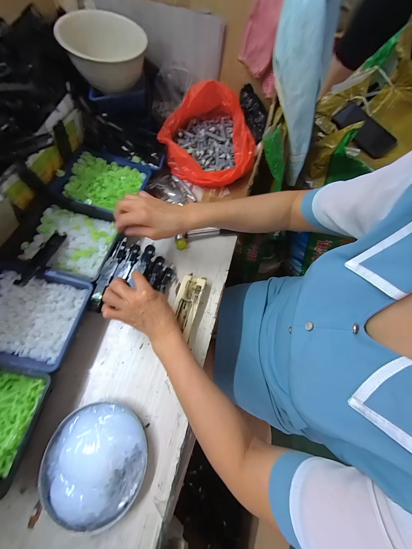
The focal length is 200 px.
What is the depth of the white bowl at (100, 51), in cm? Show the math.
Endpoints: (55, 38), (147, 39)
Actual size ≈ 19.7 cm
Size in the image = √((147 − 55)² + (39 − 38)²) = 92 px
Distance = focal length × actual size / size in the image = 200 × 19.7 / 92 = 42.8 cm
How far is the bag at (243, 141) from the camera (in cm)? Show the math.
Endpoints: (207, 80), (207, 187)
Actual size ≈ 26.3 cm
Size in the image = 187 − 80 = 107 px
Distance = focal length × actual size / size in the image = 200 × 26.3 / 107 = 49.2 cm
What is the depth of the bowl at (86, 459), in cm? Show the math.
Endpoints: (92, 403), (92, 533)
Actual size ≈ 18.6 cm
Size in the image = 533 − 403 = 130 px
Distance = focal length × actual size / size in the image = 200 × 18.6 / 130 = 28.6 cm
